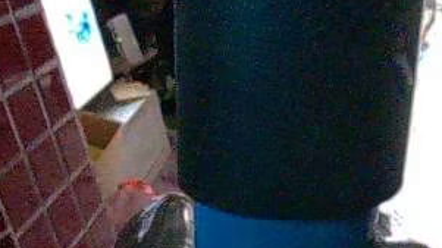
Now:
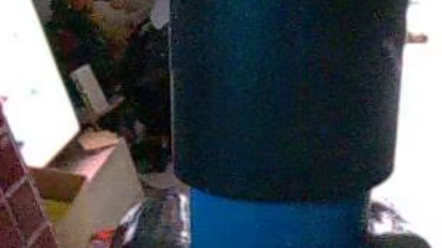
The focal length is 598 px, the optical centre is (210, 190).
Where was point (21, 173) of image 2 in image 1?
[67, 108]
